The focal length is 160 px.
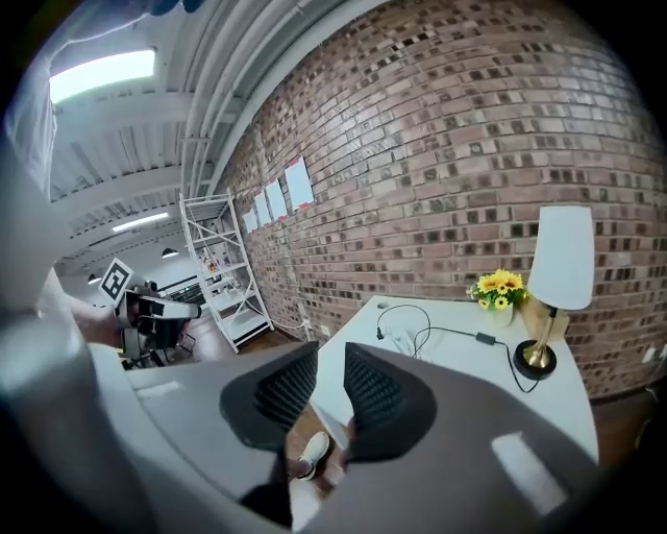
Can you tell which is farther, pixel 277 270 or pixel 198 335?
pixel 198 335

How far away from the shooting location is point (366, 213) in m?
0.726

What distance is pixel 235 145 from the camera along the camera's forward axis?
1.338m

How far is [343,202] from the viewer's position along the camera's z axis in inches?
31.00

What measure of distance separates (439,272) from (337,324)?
2.653 ft

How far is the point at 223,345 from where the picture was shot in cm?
182.9

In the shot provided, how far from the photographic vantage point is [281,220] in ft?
3.838

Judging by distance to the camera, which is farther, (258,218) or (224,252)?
(224,252)

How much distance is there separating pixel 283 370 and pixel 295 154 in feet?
3.729

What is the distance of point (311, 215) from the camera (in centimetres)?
95.8

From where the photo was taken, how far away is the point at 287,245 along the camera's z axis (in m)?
1.223

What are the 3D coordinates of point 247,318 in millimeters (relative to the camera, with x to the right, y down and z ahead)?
(-1308, 823, 2134)

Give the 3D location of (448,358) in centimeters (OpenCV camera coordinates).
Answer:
(32.3, 26.4, 34.2)

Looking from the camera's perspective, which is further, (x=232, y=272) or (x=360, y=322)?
(x=232, y=272)

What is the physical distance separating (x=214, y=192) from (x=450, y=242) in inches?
130.36

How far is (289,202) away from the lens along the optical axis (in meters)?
1.051

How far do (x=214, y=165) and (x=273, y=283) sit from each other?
2.283 meters
